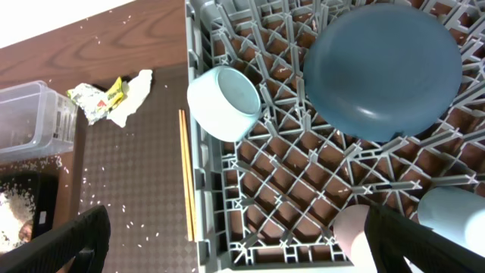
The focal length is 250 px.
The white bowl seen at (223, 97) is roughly 102 mm across.
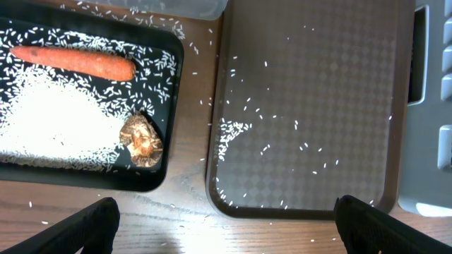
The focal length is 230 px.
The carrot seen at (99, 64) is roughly 23 mm across.
